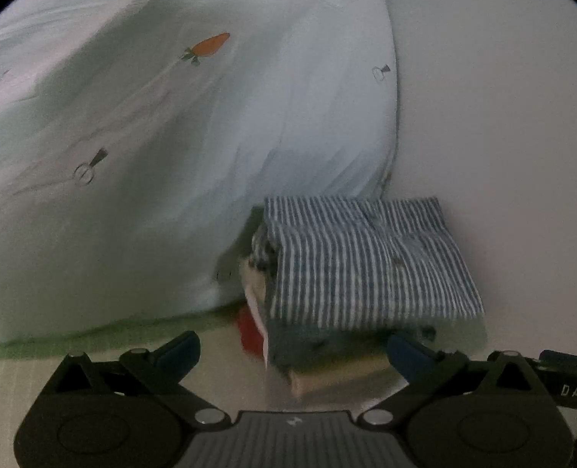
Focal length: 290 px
[request] Which one's further back, the pale plain wall @ 504,142 or the green strip @ 103,336?
[reply] green strip
[request] the depth at the spot at pixel 223,240 in inches?
[reply] 17.4
[request] Depth-wise, which is further back, the spot at pixel 118,69 or the spot at pixel 189,184?
[reply] spot at pixel 189,184
[request] what depth is the spot at pixel 319,90 at
I need it in inches.
[reply] 14.7
